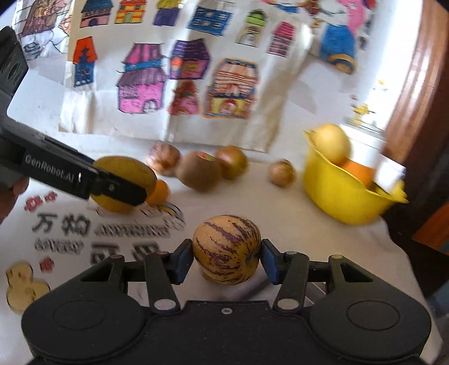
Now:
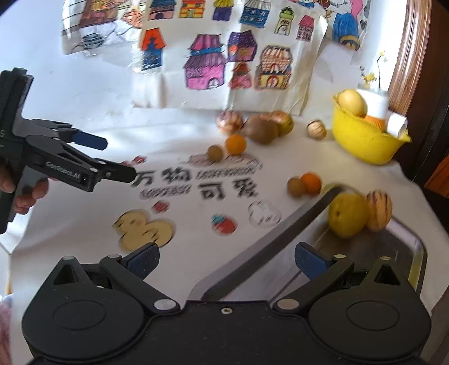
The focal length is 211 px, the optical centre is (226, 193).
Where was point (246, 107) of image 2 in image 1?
[191, 139]
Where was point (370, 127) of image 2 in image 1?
[350, 178]
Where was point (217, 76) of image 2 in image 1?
[154, 98]
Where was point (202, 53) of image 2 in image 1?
[139, 68]
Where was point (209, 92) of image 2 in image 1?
[144, 118]
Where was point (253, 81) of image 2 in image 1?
[201, 106]
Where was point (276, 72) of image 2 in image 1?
[235, 95]
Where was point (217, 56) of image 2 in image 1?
[155, 72]
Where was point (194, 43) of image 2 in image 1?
[129, 54]
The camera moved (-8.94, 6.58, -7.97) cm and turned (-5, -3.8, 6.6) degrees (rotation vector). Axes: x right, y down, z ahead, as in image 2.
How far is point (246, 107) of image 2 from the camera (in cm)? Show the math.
Same point in image 1: (191, 139)
Lens distortion: too large to triangulate
Depth by eye ≈ 41.5 cm
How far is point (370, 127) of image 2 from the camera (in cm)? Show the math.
Same point in image 1: (350, 178)
Lens distortion: too large to triangulate
Depth by eye ≈ 31.4 cm
